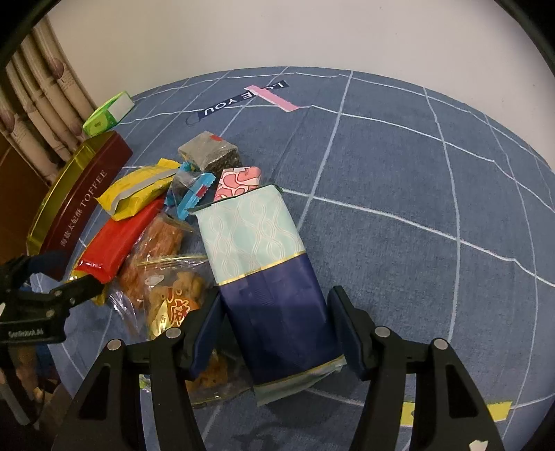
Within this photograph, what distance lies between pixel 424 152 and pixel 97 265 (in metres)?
0.311

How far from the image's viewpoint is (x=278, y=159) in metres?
0.184

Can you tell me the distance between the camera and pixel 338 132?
7.47 inches

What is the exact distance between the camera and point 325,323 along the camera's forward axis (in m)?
0.101

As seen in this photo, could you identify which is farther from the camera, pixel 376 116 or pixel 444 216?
pixel 376 116

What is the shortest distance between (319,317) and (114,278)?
16.0 cm

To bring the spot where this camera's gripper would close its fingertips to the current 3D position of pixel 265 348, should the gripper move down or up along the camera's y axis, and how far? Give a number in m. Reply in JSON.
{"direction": "down", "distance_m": 0.020}

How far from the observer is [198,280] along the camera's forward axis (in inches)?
4.89

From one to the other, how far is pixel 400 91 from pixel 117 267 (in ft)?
1.300

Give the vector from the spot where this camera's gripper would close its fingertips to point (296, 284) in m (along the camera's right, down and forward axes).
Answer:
(0.009, -0.011, -0.022)

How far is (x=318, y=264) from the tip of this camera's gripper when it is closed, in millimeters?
32

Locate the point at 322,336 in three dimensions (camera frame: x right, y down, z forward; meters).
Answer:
(0.023, 0.052, 0.099)

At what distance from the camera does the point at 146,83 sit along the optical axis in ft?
1.421

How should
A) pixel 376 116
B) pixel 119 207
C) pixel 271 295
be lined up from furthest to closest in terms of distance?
1. pixel 376 116
2. pixel 119 207
3. pixel 271 295

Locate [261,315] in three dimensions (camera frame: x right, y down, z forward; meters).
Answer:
(-0.008, 0.040, 0.103)

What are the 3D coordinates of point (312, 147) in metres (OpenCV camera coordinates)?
(0.033, -0.081, 0.184)

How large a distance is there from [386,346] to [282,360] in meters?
0.054

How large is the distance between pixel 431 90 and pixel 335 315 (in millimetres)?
379

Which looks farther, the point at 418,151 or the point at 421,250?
the point at 418,151

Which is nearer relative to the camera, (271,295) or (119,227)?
(271,295)

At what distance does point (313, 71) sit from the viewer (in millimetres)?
277

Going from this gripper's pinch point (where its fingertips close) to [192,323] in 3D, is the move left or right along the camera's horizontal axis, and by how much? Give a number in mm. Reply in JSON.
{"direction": "left", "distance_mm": 37}

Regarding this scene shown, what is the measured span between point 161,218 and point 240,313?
10.4cm

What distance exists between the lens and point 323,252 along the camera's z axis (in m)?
0.138

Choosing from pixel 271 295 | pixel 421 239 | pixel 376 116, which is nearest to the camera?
pixel 271 295

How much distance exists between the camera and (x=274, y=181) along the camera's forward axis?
0.172 m

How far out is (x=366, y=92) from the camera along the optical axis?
0.734 feet
